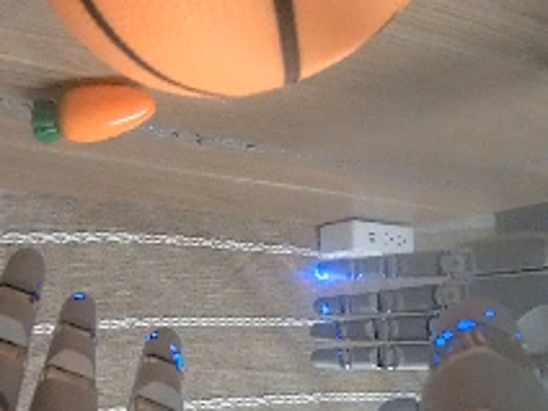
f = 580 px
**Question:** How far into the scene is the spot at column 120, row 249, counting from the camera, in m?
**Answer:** 0.750 m.

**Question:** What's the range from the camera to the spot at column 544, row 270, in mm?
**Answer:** 436 mm.

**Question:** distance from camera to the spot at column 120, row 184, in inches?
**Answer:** 26.5 in.

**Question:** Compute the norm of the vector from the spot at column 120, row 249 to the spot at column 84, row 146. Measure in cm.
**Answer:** 23.8 cm.

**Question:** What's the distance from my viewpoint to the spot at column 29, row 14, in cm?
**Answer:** 32.0 cm.

